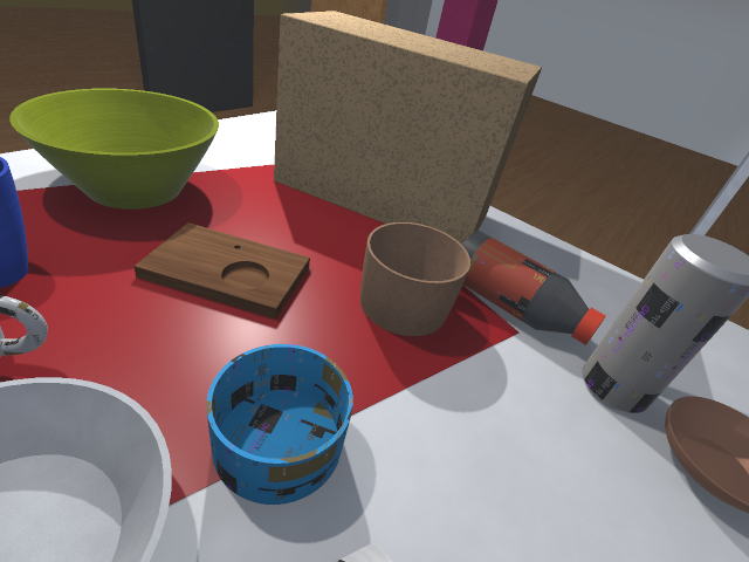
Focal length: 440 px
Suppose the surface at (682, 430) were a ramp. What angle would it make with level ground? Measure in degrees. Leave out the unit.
34
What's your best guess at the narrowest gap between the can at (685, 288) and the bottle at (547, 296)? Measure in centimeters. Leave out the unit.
0.8
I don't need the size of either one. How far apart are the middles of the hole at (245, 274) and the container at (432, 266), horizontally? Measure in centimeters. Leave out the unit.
13.8
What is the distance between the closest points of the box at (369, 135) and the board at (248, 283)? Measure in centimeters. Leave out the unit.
12.4
